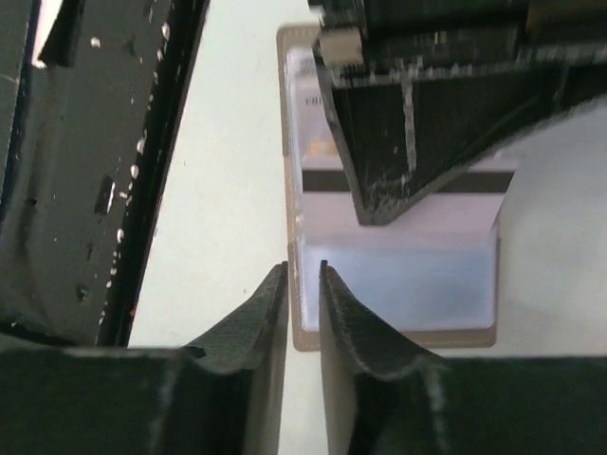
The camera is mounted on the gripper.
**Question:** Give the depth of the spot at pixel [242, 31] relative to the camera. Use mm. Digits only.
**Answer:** 189

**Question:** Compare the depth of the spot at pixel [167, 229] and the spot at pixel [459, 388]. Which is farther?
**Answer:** spot at pixel [167, 229]

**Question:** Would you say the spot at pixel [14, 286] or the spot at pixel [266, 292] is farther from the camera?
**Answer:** spot at pixel [14, 286]

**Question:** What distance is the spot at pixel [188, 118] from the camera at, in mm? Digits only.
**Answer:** 197

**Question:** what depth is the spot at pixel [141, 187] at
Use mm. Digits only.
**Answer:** 203

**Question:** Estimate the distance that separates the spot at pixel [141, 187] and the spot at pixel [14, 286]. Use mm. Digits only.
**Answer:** 85

